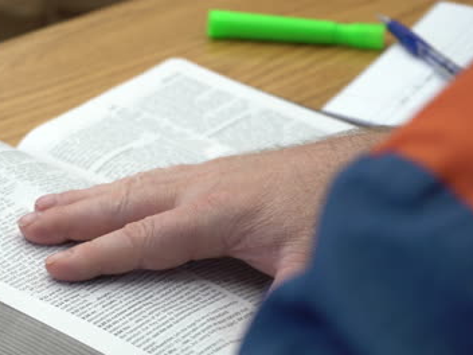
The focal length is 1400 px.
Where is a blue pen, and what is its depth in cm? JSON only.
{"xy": [421, 49], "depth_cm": 94.1}
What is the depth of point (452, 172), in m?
0.416
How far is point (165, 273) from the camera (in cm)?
71.8
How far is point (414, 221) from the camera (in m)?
0.416
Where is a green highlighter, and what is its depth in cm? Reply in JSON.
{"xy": [293, 30], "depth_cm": 96.2}
